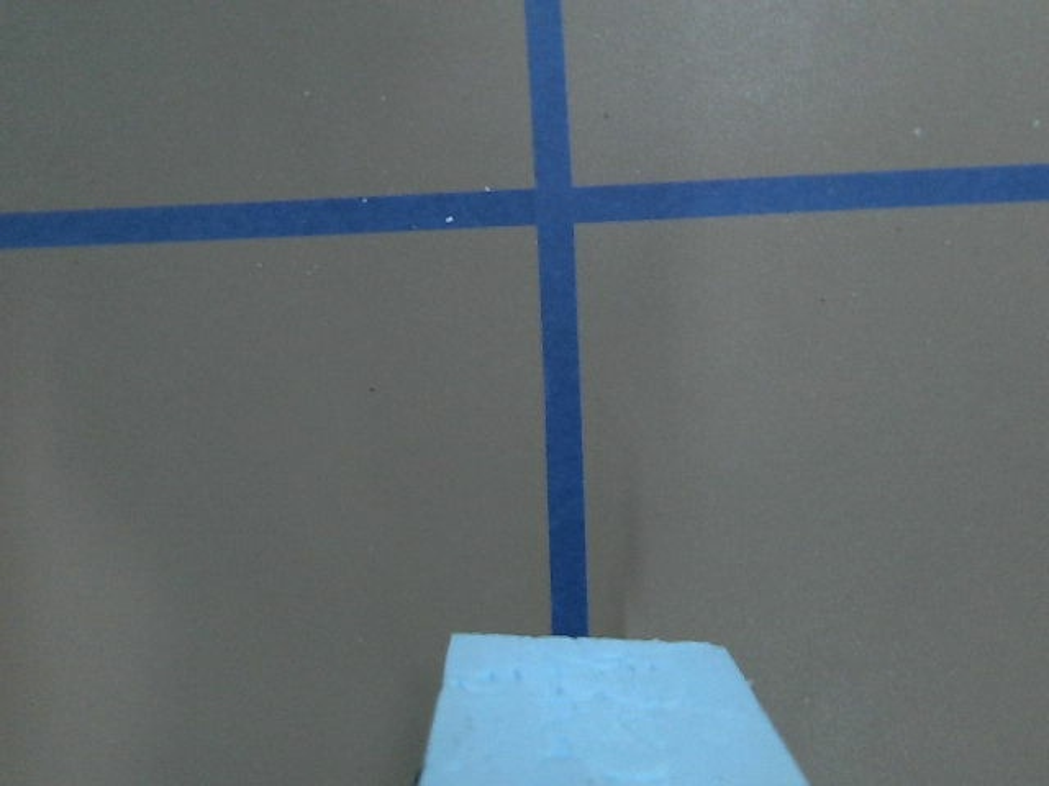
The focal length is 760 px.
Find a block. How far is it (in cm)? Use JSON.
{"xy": [548, 711], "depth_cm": 10.9}
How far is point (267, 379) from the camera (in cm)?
20.6
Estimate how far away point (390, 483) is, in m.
0.205
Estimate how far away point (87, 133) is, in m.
0.207
